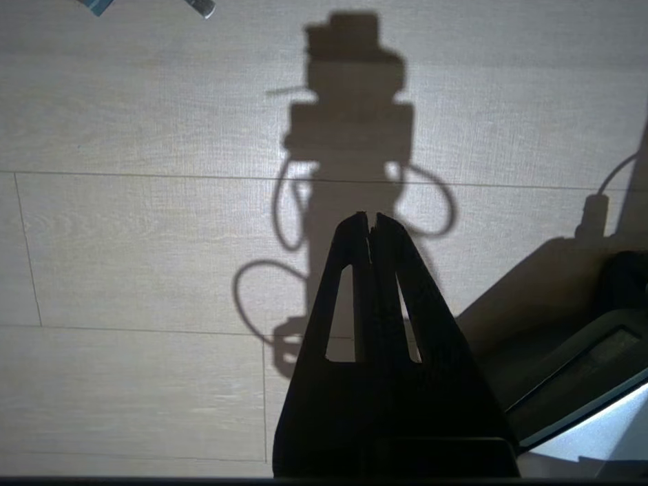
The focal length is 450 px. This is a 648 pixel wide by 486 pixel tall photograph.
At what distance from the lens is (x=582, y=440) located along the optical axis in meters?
0.304

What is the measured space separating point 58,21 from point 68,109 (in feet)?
0.289

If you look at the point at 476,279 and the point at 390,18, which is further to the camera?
the point at 476,279

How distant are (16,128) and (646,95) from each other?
0.692 m

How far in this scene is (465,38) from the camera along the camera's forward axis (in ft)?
1.524

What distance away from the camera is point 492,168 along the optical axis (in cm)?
50.0

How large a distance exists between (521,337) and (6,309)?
0.647 metres

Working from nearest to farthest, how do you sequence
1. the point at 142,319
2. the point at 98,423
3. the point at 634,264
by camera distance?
the point at 634,264 < the point at 142,319 < the point at 98,423

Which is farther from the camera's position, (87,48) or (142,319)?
(142,319)

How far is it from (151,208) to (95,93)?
13.7 cm

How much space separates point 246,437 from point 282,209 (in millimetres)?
321

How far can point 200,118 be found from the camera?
49.7 centimetres

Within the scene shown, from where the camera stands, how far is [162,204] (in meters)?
0.525

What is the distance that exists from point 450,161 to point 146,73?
0.344 meters

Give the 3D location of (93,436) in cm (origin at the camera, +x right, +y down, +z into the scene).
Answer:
(-31.8, 26.8, 62.2)

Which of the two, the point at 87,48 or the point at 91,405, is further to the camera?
the point at 91,405

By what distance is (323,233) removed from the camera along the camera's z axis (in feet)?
1.732

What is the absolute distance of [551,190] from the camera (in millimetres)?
505

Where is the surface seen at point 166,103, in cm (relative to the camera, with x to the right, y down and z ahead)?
(-17.1, -15.2, 49.4)

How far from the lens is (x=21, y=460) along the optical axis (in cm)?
64.1

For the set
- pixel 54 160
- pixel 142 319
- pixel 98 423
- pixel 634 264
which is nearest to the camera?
pixel 634 264

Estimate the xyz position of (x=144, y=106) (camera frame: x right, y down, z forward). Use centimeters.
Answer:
(-19.5, -15.0, 49.6)

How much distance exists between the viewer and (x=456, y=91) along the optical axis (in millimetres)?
479
